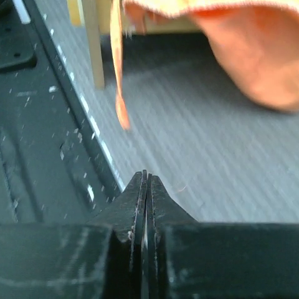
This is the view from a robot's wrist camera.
How far is the bed leg @ (96, 50) from me, looking through this camera? Use a full sentence. From the lens, the bed leg @ (96, 50) is about 8.7 inches away.
Which is closer to the camera if you compare the spot at pixel (118, 205) and the spot at pixel (125, 177)? Use a full sentence. In the comparison between the spot at pixel (118, 205) and the spot at pixel (125, 177), the closer to the camera is the spot at pixel (118, 205).
Is the spot at pixel (6, 39) nearer the camera than the orange ruffle @ (284, 69) is? (Y/N) N
Give me the range from the camera to the spot at pixel (265, 15). Use a full sentence. Looking through the camera, the spot at pixel (265, 15) is about 6.5 inches away.
What distance is there between the orange ruffle @ (284, 69) and the bed leg @ (96, 50)? Use a full sentence. The real-world distance between the orange ruffle @ (284, 69) and the bed leg @ (96, 50) is approximately 5.8 inches.
Using depth, how far is the spot at pixel (207, 85) from the spot at pixel (259, 58)? Use a full sentence. The 3D distance between the spot at pixel (207, 85) and the spot at pixel (259, 58) comes to 2.7 inches.
Determine whether the spot at pixel (207, 85) is positioned farther from the camera than the spot at pixel (259, 58). (Y/N) Y
Say the depth of the spot at pixel (260, 141). Use a full sentence. From where the picture was taken, the spot at pixel (260, 141) is about 8.8 inches away.
